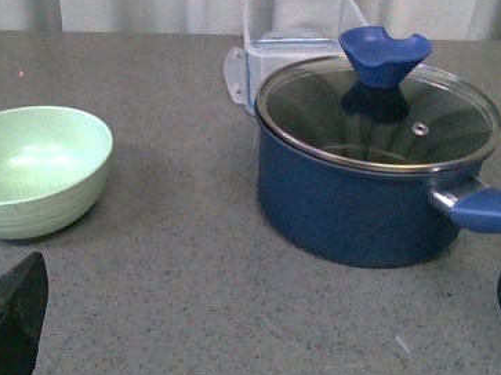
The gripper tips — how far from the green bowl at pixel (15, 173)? 38.8 centimetres.
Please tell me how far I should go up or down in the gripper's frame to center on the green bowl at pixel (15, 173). Down 17.5 centimetres.
